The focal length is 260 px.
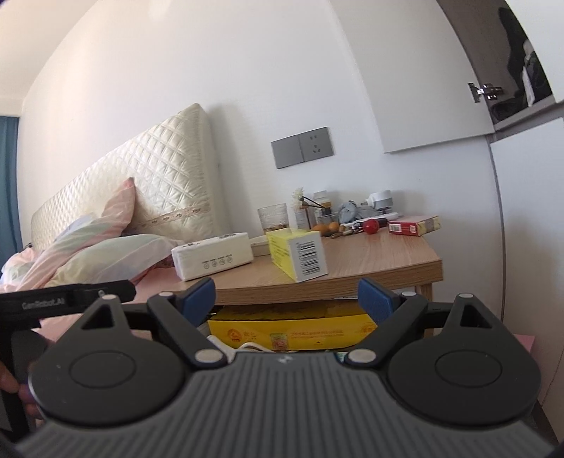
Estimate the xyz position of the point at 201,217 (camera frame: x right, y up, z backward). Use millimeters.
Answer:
(-244, 0, -721)

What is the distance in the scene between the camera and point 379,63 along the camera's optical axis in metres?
0.617

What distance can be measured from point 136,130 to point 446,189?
1.163m

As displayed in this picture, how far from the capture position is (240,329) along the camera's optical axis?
34.8 centimetres

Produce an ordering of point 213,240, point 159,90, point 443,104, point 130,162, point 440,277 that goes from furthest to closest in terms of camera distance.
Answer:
point 159,90 → point 130,162 → point 443,104 → point 213,240 → point 440,277

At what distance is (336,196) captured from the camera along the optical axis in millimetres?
729

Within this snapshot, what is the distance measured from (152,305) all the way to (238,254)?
1.255 ft

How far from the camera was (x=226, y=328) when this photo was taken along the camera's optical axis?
0.354m

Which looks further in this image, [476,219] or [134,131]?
[134,131]

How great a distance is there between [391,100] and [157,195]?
0.747 metres

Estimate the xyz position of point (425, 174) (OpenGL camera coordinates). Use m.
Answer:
(0.381, 0.119, -0.642)

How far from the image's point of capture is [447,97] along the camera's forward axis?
22.39 inches

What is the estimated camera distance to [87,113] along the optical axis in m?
1.068

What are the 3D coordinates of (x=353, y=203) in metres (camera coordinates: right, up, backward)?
(0.168, 0.036, -0.646)

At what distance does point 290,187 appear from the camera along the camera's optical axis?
0.766m

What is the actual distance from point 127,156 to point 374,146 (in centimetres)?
83.3

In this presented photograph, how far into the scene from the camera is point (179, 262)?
1.328 feet

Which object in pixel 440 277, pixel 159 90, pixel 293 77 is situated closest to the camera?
pixel 440 277

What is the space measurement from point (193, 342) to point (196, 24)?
1.159m

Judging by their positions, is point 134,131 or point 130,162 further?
point 134,131

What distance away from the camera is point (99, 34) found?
1027 mm

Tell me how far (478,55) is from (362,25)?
1.212 feet

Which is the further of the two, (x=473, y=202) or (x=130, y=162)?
(x=130, y=162)
